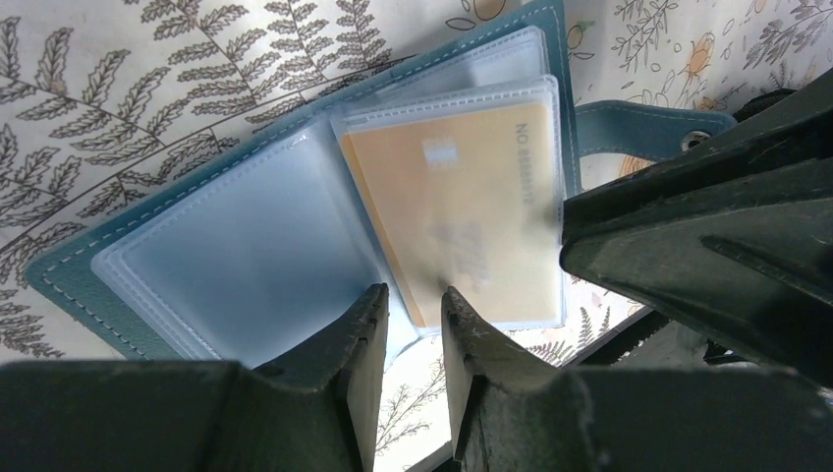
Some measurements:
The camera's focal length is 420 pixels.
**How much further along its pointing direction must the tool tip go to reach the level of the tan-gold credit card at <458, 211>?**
0.7cm.

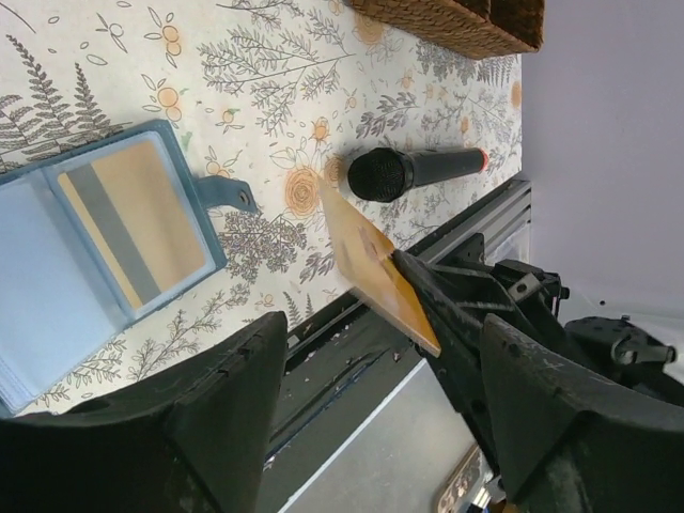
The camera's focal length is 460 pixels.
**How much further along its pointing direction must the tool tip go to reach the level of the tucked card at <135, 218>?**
10.5cm.

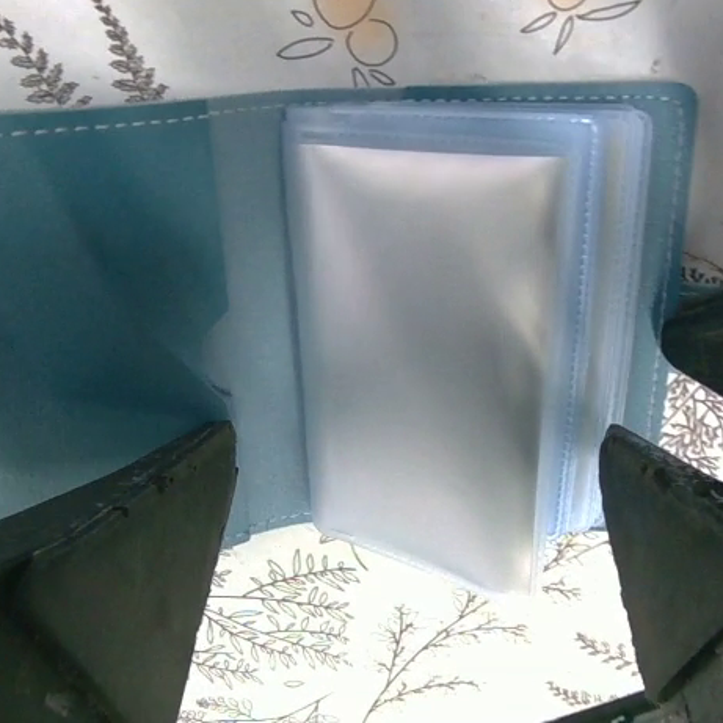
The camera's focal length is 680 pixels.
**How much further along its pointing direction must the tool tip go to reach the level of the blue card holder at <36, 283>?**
0.9cm.

